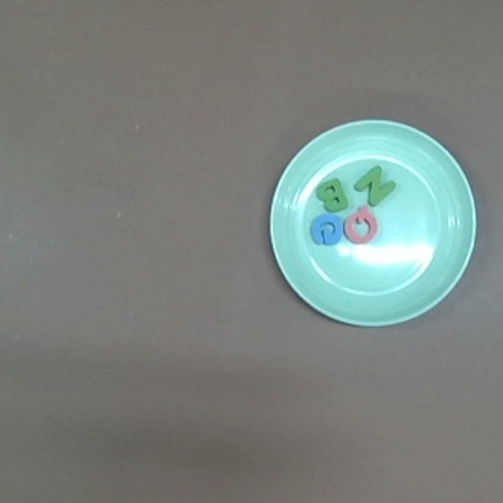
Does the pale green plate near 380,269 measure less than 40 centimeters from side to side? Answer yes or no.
yes
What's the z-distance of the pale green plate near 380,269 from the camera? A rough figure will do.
58 centimeters
